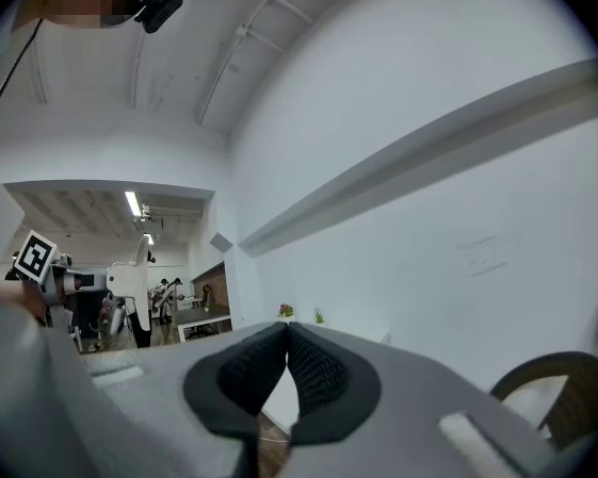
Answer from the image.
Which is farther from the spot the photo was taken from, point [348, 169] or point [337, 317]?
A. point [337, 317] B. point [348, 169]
A. point [337, 317]
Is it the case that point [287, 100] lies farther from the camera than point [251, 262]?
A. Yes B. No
B. No
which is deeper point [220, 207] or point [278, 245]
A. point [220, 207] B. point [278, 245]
A. point [220, 207]
